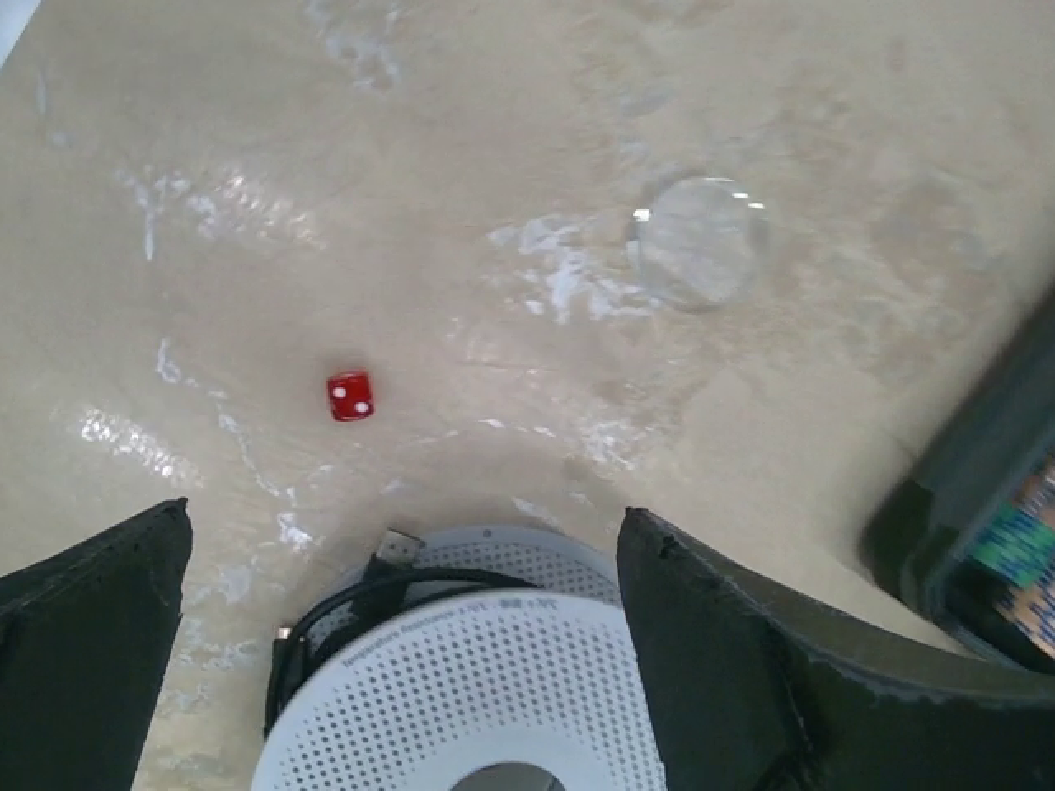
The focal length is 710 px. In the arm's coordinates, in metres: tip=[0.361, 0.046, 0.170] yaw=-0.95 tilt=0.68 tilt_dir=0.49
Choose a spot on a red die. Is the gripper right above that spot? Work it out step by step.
Red die: at (346, 386)
Where the gripper would land: (380, 398)
Gap right in the picture ≈ -0.014 m
Gap up in the picture ≈ 0.008 m
Picture right, in the arm's axes = (cos(yaw), sin(yaw)) = (cos(-0.95), sin(-0.95)) = (0.582, -0.813)
Picture up, in the arm's axes = (-sin(yaw), cos(yaw)) = (0.813, 0.582)
Move = gap right × picture right + gap up × picture up = -0.014 × (0.582, -0.813) + 0.008 × (0.813, 0.582) = (-0.002, 0.016) m
New position = tip + move = (0.361, 0.046) + (-0.002, 0.016) = (0.359, 0.062) m
Distance to move = √((-0.002)² + 0.016²) = 0.016 m
Lined up (within 0.02 m)? 0.016 < 0.02, so yes
